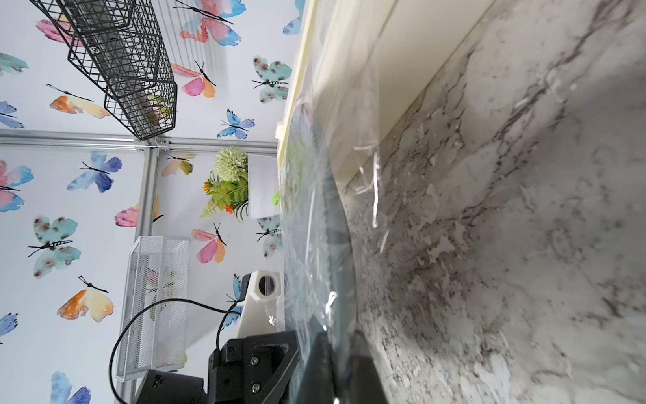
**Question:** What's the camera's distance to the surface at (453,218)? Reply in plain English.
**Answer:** That's 16.6 centimeters.

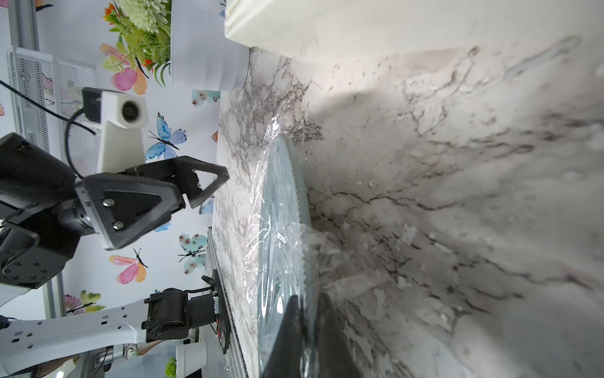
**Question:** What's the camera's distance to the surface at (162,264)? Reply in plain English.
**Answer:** That's 73.9 centimeters.

